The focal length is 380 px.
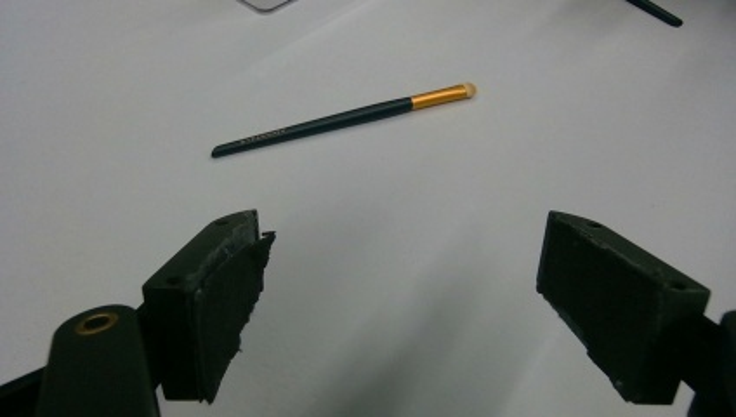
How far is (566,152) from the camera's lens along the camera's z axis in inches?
8.10

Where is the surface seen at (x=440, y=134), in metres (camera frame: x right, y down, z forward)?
(0.040, -0.041, 0.208)

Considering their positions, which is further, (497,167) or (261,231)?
(497,167)

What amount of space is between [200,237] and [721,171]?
0.260 m

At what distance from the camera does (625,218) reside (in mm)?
183

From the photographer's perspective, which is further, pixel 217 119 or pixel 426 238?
pixel 217 119

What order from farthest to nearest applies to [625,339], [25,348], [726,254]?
[726,254] > [25,348] > [625,339]

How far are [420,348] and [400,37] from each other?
0.669 feet

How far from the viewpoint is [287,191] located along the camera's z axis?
182 millimetres

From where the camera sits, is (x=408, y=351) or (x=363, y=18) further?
(x=363, y=18)

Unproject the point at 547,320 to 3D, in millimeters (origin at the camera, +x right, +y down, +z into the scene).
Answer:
(73, 46, 153)

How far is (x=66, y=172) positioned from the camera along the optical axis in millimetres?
181

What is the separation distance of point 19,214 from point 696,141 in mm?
351

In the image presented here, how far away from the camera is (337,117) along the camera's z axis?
0.681ft

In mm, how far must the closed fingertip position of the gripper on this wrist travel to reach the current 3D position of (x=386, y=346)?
55

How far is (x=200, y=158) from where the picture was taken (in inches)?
7.48

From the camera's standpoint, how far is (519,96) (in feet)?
0.751

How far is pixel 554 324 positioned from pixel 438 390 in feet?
0.184

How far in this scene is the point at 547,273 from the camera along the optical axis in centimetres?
9.5

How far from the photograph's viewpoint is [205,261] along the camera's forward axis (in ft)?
0.232

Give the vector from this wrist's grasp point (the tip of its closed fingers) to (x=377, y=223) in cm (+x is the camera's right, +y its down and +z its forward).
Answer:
(-0.5, -0.1, 6.1)

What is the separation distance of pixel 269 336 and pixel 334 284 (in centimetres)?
3.2

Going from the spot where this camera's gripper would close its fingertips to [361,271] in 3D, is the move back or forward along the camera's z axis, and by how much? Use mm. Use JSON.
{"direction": "forward", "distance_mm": 48}

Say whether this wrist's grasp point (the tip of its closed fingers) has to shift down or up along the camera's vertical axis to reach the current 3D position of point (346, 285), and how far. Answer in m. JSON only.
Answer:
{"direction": "down", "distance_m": 0.025}

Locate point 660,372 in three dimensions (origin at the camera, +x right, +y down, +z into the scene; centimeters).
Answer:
(5.3, 3.0, 6.8)

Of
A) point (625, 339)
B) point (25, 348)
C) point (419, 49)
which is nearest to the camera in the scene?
point (625, 339)
